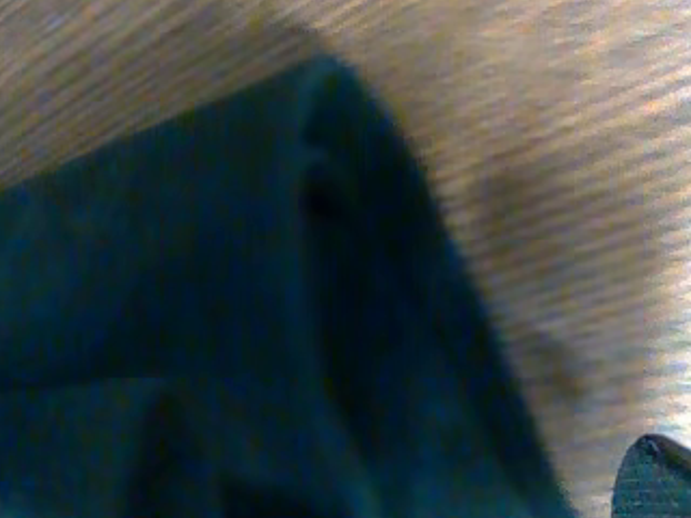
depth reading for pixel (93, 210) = 121 mm
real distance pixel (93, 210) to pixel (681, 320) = 95 mm
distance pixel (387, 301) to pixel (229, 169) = 33 mm
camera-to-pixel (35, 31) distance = 120 mm
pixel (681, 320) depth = 102 mm
